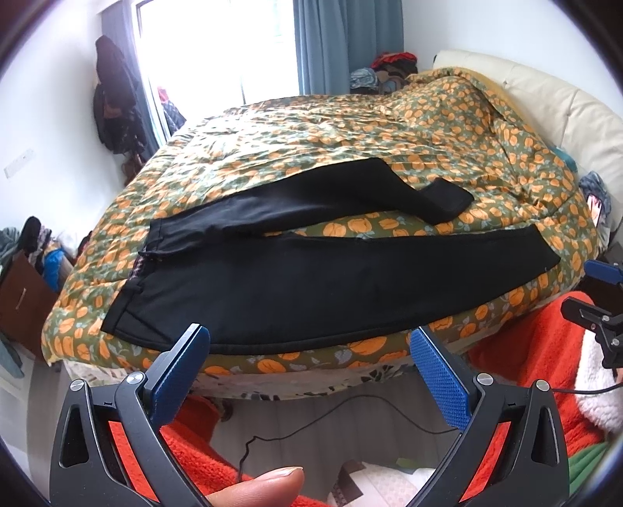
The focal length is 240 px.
Tell me the distance from the camera to point [282, 282]. I need it in inches. A rough figure will do. Use a full sentence. The camera is separated from point [282, 282] by 14 inches.
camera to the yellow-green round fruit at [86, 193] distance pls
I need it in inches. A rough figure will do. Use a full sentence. I can't find the yellow-green round fruit in this picture.
Give a pixel on a bed, and its distance along the optical axis in inches. [351, 140], 33 inches
Depth check: is point [425, 364] in front of point [265, 422] from the camera's point of view? (Y/N) Y.
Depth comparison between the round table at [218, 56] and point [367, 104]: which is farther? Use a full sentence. There isn't a round table in this view.
